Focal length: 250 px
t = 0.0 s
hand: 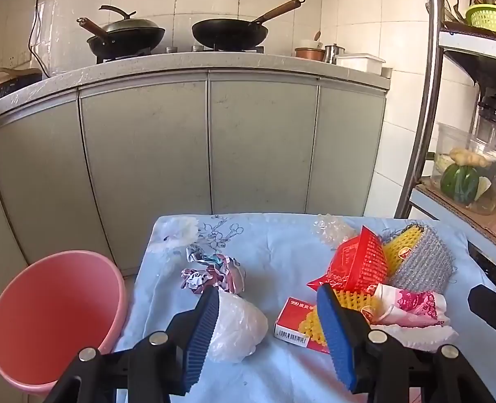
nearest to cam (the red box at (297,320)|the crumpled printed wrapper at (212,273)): the red box
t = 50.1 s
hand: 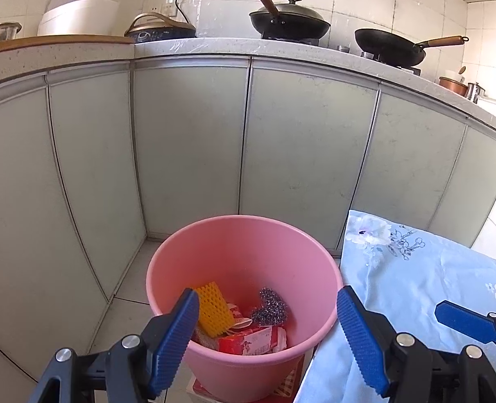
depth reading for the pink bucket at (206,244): 36 centimeters
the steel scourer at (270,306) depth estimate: 37 centimeters
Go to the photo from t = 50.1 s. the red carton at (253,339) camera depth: 31 centimeters
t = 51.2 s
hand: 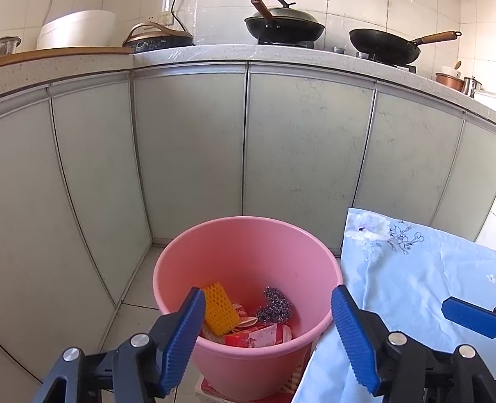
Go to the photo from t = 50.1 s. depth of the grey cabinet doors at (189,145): 79 centimeters
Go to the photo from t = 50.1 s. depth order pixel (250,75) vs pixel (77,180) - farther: pixel (250,75)
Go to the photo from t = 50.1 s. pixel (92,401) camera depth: 5 centimeters
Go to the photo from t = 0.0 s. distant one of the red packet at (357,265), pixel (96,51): pixel (96,51)
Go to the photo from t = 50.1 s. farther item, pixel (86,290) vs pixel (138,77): pixel (138,77)
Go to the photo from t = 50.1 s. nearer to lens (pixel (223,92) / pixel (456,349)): pixel (456,349)
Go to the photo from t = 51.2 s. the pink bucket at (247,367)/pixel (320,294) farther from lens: pixel (320,294)
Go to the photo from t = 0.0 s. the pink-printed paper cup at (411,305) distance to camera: 20 centimeters
